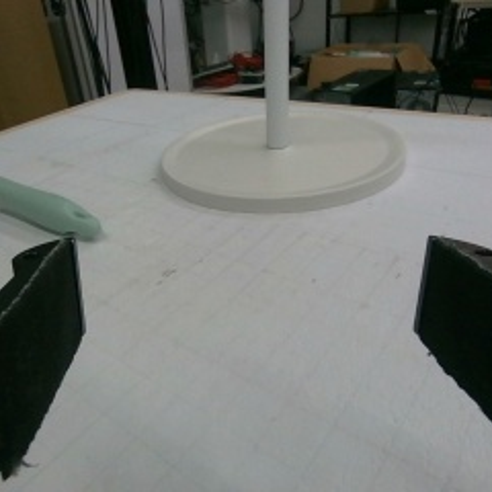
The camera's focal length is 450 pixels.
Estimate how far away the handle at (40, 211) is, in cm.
31.8
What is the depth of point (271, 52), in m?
0.35
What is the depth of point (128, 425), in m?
0.18
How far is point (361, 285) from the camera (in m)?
0.23
